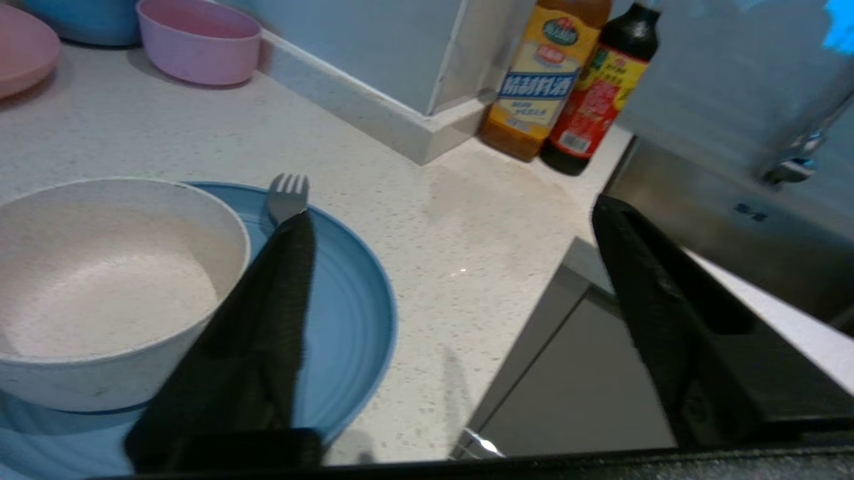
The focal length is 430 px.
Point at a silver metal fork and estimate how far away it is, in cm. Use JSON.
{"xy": [287, 197], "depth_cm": 30.4}
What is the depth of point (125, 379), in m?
0.171
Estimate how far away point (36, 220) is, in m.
0.214
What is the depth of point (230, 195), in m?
0.295
